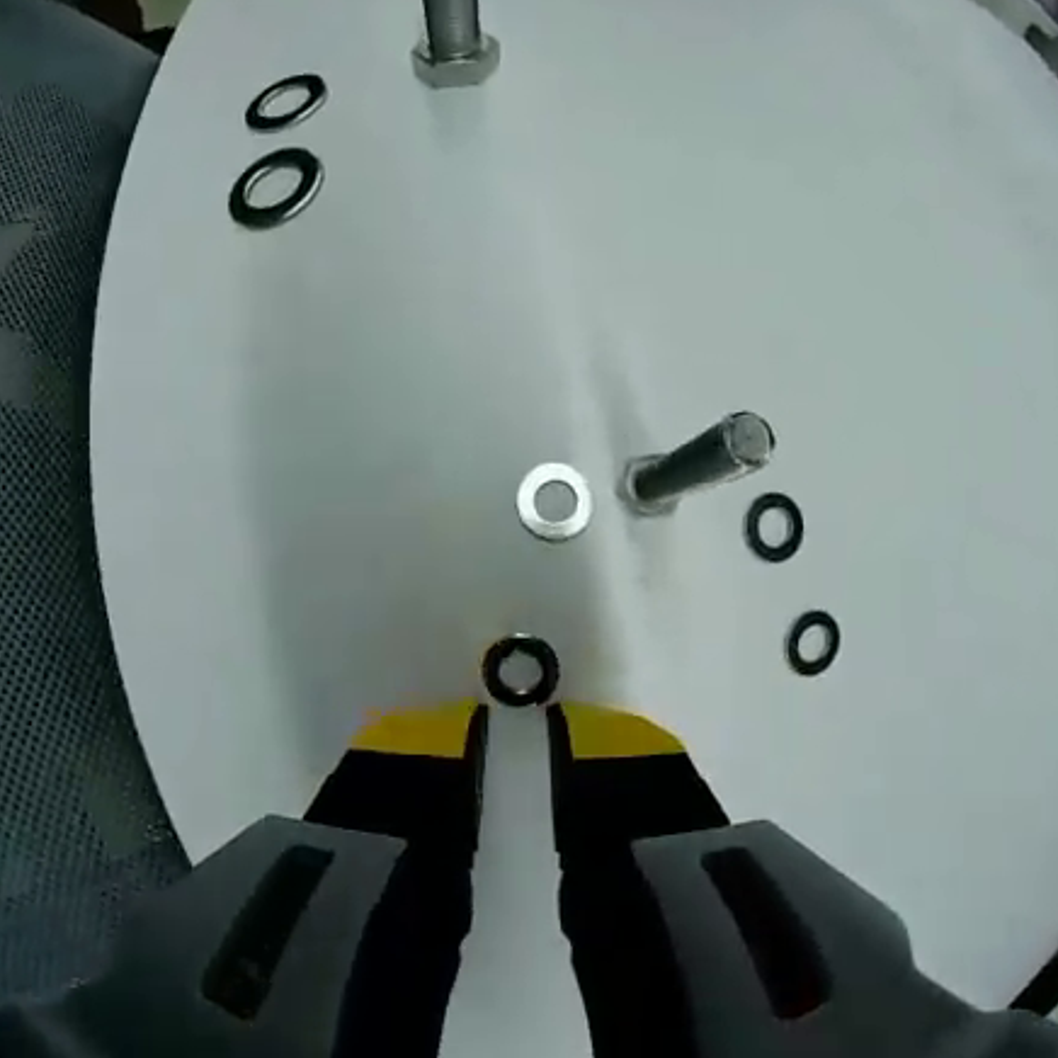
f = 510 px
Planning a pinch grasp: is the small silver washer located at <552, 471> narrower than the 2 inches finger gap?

yes

